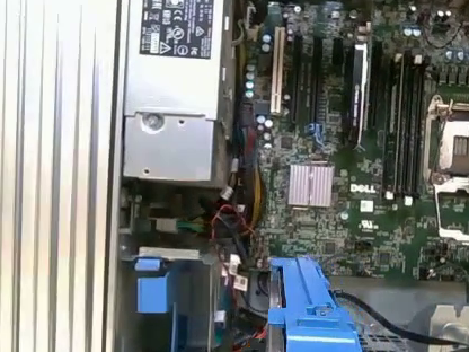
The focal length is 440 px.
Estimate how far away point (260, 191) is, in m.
0.396
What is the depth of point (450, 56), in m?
0.451
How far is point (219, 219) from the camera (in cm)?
38.1
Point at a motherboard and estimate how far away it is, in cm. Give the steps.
Position in the image: (397, 119)
Edges: (389, 277), (399, 1)
Size in the image = √((399 - 389)² + (277 - 1)²) = 276 px
True size ≈ 28.8 cm
Depth = focal length · true size / size in the image = 440 · 28.8 / 276 = 45.9 cm
